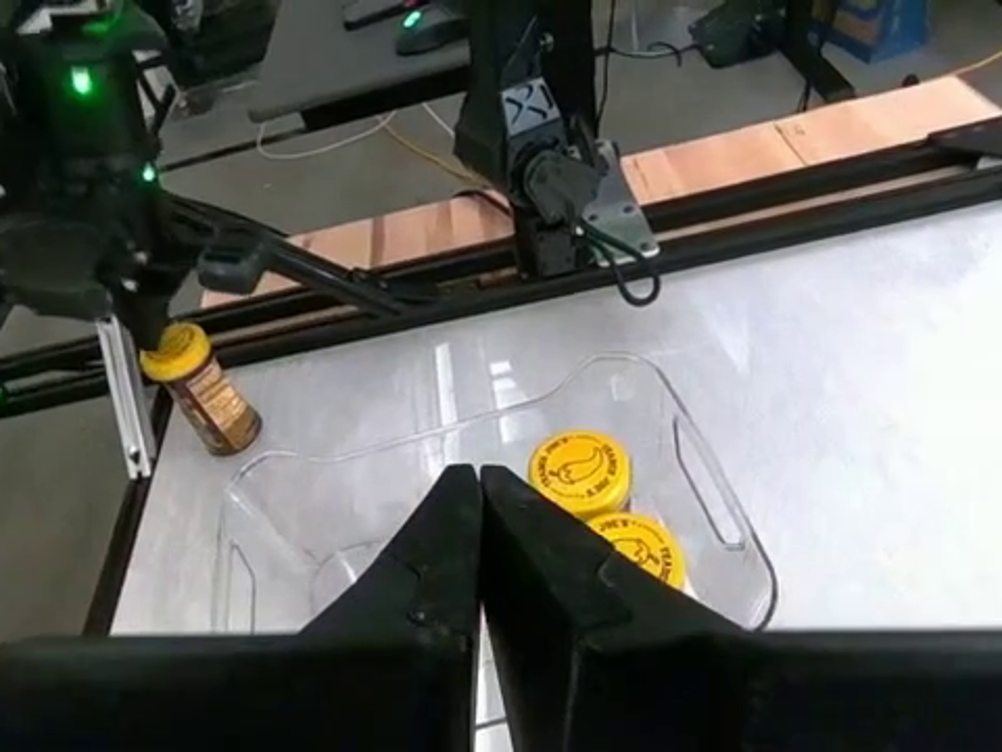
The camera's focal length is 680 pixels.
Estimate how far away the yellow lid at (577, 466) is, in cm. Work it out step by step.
Physical size ≈ 4.9 cm
Edges: (542, 443), (624, 498)
Apparent size = sqrt((624 - 542)^2 + (498 - 443)^2) = 99 px
Distance from the camera = focal length * physical size / apparent size = 680 * 4.9 / 99 = 33.7 cm
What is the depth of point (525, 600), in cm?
7.6
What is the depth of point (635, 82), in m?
2.399
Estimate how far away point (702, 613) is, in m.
0.062
